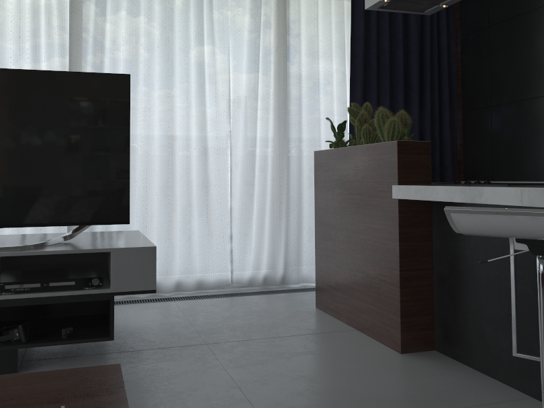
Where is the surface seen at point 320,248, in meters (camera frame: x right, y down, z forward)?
(0.29, 0.27, 3.63)

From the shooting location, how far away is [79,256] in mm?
2963

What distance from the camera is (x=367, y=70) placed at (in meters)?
4.54

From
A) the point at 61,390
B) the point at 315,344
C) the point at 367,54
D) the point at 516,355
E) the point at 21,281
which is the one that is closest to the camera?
the point at 61,390

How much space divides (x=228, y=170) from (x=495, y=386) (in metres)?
2.44

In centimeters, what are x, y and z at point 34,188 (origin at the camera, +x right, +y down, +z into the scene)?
(-105, -7, 264)

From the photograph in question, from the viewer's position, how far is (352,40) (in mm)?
4454

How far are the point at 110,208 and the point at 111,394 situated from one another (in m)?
1.55

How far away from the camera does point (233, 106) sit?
4.25 m

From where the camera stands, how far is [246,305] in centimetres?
379

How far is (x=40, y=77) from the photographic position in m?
2.63

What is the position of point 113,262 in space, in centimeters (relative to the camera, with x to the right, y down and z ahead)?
(-67, 24, 256)

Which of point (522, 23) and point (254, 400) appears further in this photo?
point (522, 23)

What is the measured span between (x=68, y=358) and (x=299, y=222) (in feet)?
6.94

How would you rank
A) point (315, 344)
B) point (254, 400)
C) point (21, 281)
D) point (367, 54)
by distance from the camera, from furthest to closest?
point (367, 54), point (315, 344), point (21, 281), point (254, 400)

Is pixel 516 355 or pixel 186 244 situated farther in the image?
pixel 186 244

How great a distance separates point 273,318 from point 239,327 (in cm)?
27

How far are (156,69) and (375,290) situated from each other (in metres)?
2.24

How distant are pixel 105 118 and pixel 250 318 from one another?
143 centimetres

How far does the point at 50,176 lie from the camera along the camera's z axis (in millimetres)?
2662

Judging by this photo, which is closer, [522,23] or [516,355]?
[516,355]

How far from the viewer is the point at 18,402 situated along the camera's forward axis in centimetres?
126

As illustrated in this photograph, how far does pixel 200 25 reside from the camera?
162 inches
